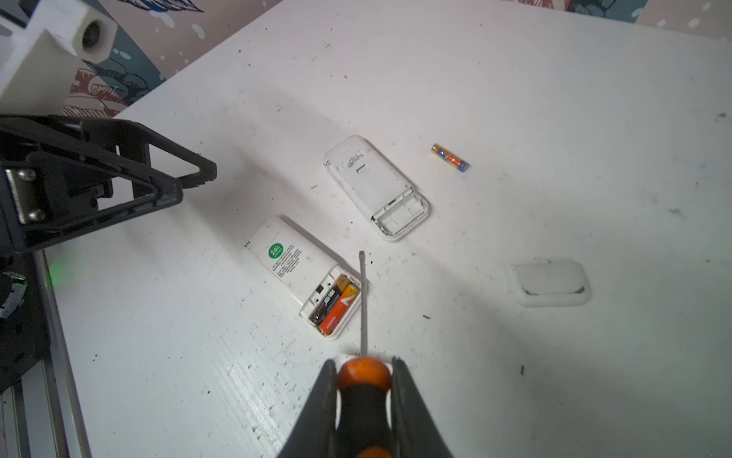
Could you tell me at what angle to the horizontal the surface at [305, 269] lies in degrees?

1

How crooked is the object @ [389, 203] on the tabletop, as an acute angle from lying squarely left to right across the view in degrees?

54

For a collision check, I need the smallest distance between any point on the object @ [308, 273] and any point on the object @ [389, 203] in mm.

46

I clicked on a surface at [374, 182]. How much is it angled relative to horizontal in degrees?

1

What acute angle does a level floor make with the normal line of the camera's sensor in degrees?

60

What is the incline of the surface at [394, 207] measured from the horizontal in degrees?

34

